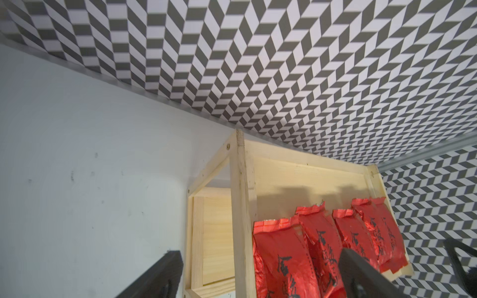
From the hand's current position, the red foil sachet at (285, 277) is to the right.
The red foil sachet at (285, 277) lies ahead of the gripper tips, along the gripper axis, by 0.02 m.
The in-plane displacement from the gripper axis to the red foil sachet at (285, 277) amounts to 0.03 m to the right and 0.05 m down.
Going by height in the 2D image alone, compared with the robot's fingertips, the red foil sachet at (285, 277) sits lower.
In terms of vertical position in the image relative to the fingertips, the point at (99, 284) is further down.
